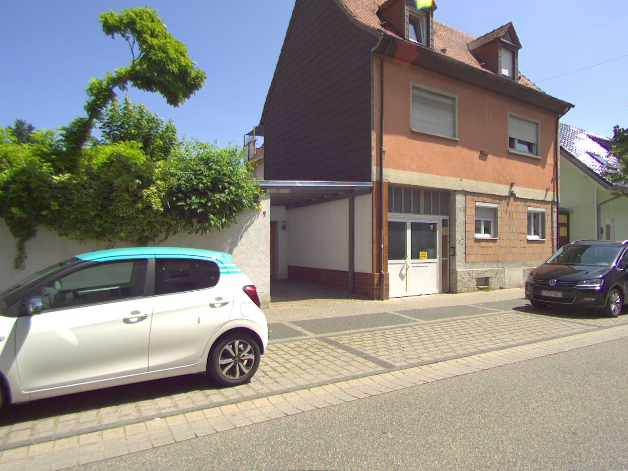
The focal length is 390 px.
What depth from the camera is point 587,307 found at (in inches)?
375

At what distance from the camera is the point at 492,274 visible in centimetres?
1374

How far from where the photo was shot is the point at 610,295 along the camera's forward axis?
8935mm

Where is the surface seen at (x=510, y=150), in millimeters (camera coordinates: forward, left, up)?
(14413, -7261, 3025)

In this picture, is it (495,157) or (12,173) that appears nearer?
(12,173)

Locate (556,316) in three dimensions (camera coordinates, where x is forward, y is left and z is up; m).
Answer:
(8.31, -5.18, -1.66)

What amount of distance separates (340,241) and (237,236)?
13.4 ft

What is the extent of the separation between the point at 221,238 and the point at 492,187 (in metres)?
9.99

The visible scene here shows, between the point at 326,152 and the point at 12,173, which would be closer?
the point at 12,173

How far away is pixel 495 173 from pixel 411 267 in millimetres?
4930

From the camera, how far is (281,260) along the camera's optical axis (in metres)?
14.9

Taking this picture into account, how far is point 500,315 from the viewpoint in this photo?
8.39 meters

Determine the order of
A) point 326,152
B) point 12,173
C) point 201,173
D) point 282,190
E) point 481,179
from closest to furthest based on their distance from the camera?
point 12,173
point 201,173
point 282,190
point 326,152
point 481,179

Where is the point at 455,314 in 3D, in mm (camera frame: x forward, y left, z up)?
(8388, -3052, -1639)

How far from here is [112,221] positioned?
23.7ft

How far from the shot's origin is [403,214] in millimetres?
11853

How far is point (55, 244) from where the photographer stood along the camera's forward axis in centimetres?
703

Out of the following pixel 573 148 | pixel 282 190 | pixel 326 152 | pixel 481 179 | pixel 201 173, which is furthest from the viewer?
pixel 573 148

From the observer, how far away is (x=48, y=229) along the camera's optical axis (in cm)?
698

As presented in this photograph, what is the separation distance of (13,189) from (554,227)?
65.3 feet

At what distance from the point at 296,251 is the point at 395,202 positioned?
437 centimetres

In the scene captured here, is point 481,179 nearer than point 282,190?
No

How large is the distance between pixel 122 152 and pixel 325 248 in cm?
655
